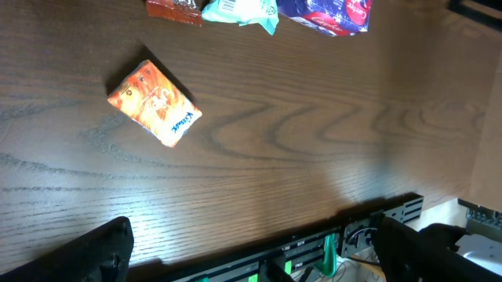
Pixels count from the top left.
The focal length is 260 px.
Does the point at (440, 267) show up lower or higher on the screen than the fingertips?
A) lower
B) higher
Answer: A
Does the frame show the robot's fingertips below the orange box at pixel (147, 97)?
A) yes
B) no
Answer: A
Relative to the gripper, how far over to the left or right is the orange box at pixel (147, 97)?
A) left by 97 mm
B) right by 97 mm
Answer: A
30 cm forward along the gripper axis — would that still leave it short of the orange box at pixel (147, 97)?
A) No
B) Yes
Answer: A
